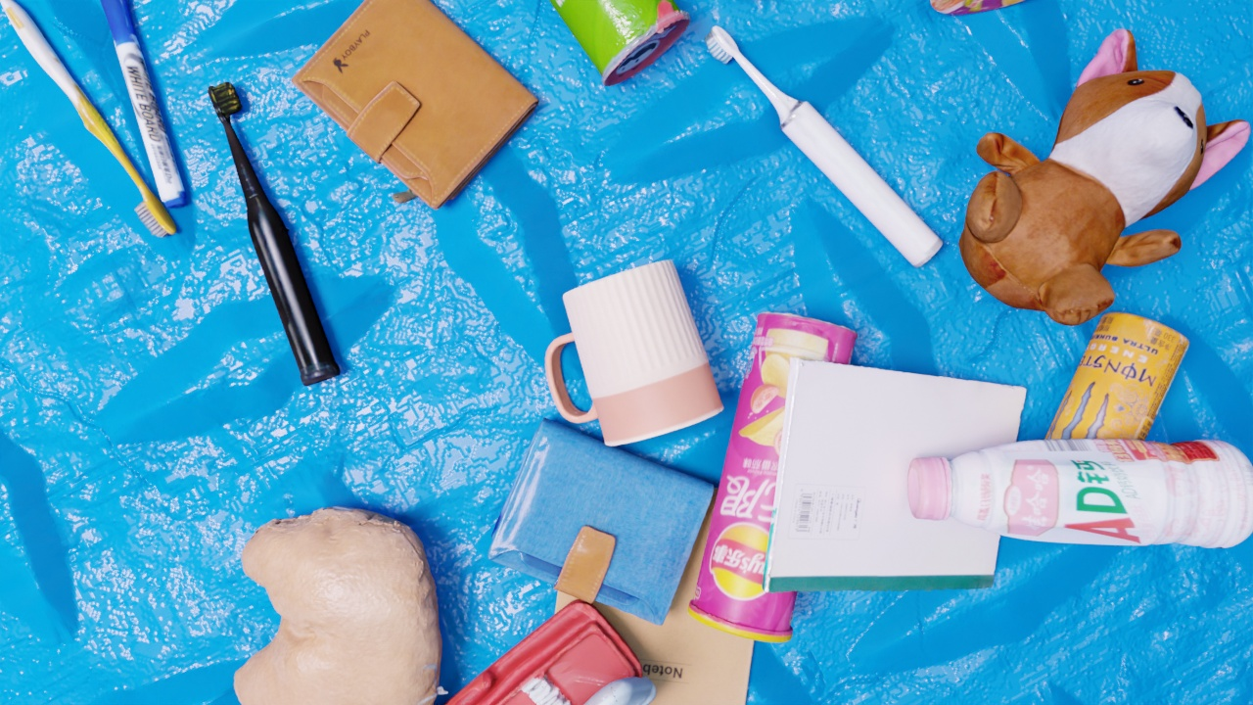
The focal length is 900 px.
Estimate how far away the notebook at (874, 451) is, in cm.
60.7
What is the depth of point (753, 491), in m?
0.572
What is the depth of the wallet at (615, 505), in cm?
61.9
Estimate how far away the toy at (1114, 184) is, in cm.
60.0
